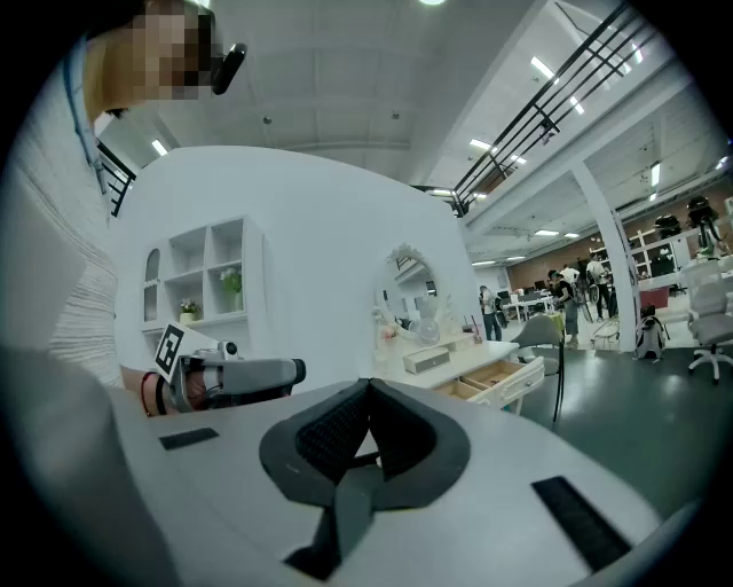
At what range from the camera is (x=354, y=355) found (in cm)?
114.3

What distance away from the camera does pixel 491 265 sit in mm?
5458

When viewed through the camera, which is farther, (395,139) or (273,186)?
(395,139)

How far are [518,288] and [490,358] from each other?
6.36 meters

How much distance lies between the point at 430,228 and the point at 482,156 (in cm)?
305.7

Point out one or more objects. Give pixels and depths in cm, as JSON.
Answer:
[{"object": "drawer", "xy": [509, 377], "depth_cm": 61.3}]

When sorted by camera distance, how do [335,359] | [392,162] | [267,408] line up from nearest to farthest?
[267,408] → [335,359] → [392,162]

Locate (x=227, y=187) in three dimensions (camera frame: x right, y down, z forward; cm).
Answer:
(-125.1, -94.5, 112.1)

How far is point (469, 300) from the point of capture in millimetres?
1344

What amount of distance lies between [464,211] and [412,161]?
2278 mm

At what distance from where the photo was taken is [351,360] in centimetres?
113.4

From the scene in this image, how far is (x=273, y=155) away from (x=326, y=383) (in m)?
2.08

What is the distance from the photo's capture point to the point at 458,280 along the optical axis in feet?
4.44

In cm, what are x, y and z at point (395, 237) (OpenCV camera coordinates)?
(20.9, -44.9, 132.2)

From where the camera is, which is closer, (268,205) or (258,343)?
(258,343)

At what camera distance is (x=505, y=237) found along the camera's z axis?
3705 mm

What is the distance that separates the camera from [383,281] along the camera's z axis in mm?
1243

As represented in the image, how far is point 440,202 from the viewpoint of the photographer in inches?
59.27
